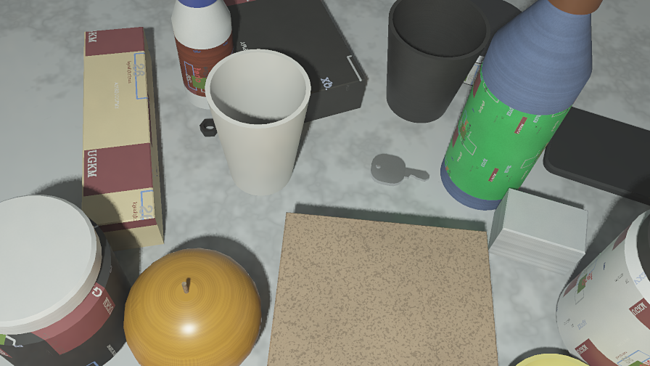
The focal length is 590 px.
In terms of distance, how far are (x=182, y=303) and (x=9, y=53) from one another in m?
0.32

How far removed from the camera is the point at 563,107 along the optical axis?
350 mm

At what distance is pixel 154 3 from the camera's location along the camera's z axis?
54.4 cm

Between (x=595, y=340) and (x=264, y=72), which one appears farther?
(x=264, y=72)

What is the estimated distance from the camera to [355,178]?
45.4 cm

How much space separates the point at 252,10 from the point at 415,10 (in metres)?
0.14

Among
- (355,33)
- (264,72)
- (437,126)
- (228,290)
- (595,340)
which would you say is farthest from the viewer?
(355,33)

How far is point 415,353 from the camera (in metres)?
0.33

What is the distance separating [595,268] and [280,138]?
0.21m

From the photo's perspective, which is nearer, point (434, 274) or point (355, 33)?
point (434, 274)

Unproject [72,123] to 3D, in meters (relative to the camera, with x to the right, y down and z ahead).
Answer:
(-0.198, -0.047, 0.464)

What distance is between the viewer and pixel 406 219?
43.7 cm

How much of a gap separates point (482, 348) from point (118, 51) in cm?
33.8

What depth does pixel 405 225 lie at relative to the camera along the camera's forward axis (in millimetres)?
375

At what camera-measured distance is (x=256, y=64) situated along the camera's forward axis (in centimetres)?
39.8

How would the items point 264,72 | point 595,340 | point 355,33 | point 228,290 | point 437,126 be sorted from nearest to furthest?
point 228,290
point 595,340
point 264,72
point 437,126
point 355,33

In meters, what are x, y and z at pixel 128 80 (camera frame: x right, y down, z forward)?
(-0.146, -0.076, 0.441)

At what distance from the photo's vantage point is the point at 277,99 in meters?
0.42

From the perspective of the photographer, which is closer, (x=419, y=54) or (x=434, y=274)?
(x=434, y=274)

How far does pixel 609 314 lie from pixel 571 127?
196 mm

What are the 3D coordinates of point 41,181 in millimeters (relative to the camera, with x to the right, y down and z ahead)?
(-207, -1, 433)

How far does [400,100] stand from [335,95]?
0.05m

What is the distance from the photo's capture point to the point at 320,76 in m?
0.46
